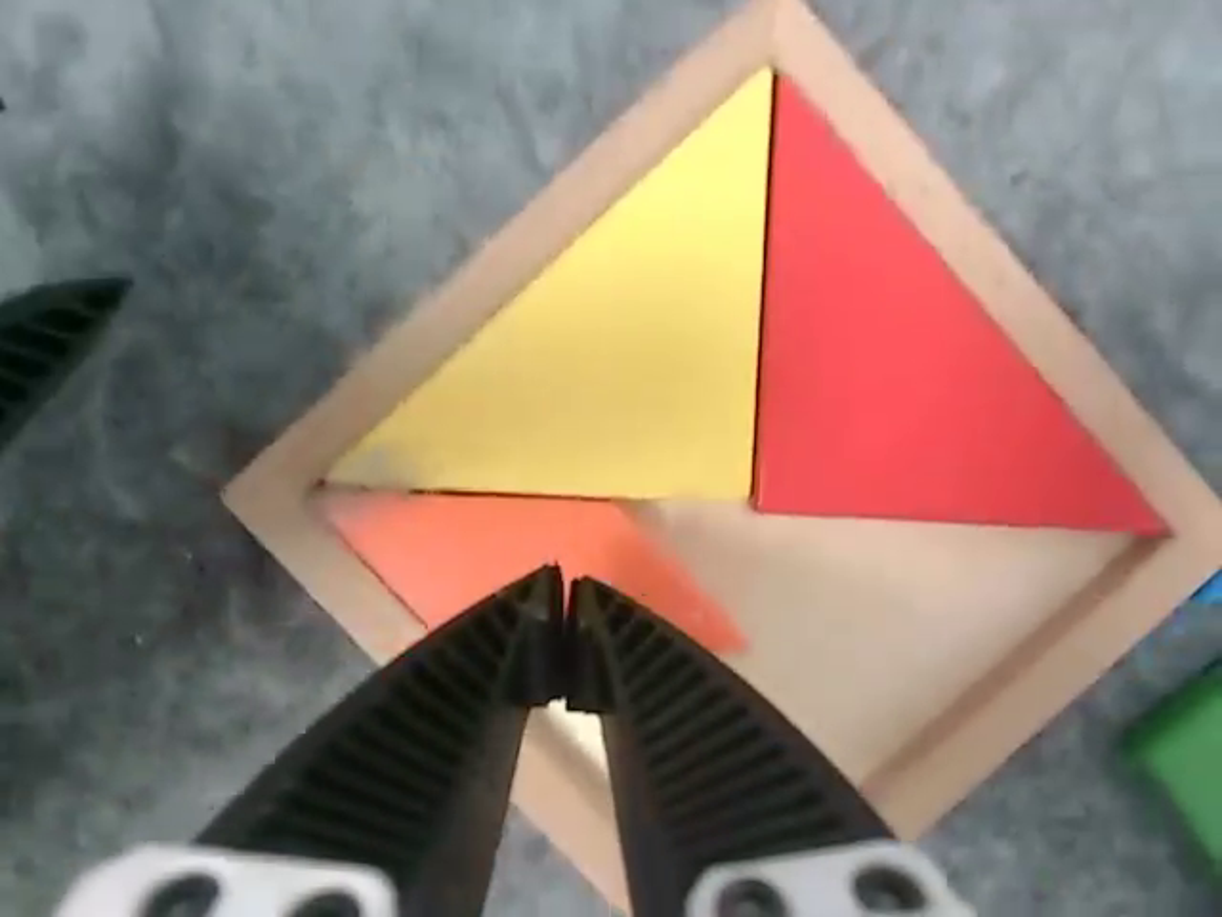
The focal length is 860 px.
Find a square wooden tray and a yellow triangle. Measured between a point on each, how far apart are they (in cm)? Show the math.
Square wooden tray: at (942, 211), depth ≈ 14.0 cm
Yellow triangle: at (611, 373), depth ≈ 14.0 cm
Difference across the image ≈ 5.9 cm
Depth difference = 14.0 - 14.0 = 0.0 cm
Total distance = √(difference across the image² + depth difference²) = √(5.9² + 0.0²) = 5.9 cm
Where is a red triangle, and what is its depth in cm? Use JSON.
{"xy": [879, 365], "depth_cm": 14.1}
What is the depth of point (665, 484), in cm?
14.1
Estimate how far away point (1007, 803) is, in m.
0.157
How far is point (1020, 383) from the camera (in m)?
0.142
